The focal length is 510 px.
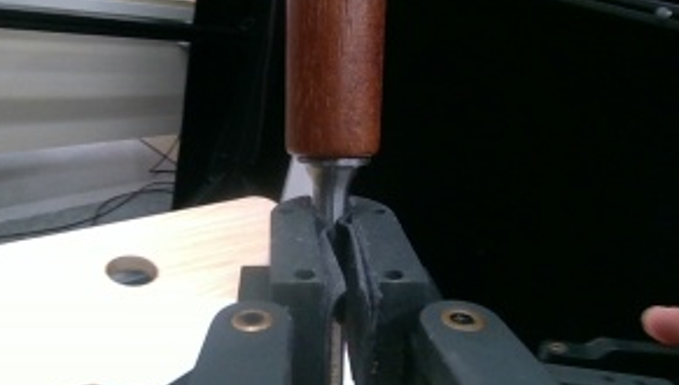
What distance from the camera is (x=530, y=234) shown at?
1015 millimetres

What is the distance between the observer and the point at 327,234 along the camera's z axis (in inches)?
4.34

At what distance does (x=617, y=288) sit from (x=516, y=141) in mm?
314

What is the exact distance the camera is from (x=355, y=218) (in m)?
0.11

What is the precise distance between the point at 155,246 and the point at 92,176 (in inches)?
61.77

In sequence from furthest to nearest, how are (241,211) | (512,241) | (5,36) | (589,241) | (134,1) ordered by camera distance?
(134,1) → (5,36) → (512,241) → (589,241) → (241,211)

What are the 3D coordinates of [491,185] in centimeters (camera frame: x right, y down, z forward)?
(29.6, -1.3, 104.9)

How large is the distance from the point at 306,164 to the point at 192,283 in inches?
15.76

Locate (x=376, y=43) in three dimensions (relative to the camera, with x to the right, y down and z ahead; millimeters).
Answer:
(7, -30, 105)

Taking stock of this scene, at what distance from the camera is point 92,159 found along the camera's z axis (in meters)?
1.97

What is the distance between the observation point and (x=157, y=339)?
1.260 ft

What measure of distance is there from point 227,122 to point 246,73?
152mm

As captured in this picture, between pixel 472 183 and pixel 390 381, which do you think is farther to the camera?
pixel 472 183

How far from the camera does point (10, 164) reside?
174.4 cm

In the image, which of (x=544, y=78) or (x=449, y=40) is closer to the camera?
(x=544, y=78)

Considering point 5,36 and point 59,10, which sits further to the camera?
point 5,36

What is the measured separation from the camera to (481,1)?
3.340ft

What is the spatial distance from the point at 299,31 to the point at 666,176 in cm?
95.0

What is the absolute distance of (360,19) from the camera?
99 mm

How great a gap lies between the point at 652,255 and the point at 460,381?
0.99m

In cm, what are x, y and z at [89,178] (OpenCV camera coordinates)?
(-95.9, -5.5, 184.7)

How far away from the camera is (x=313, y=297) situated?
0.257 ft

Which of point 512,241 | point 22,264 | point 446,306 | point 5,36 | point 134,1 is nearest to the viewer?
point 446,306
